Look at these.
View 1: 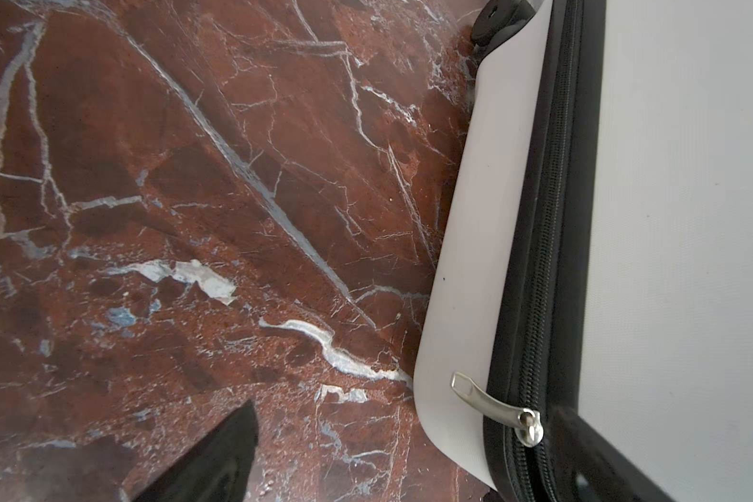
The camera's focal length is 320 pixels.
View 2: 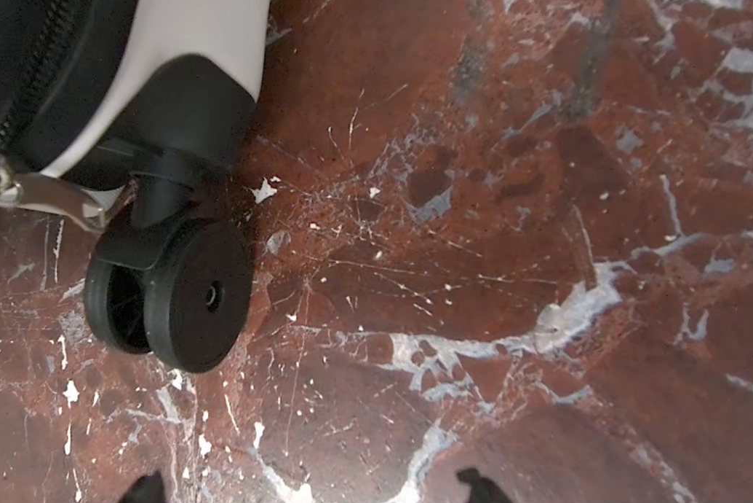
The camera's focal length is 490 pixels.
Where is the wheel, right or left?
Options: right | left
left
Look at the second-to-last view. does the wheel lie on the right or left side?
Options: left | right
right
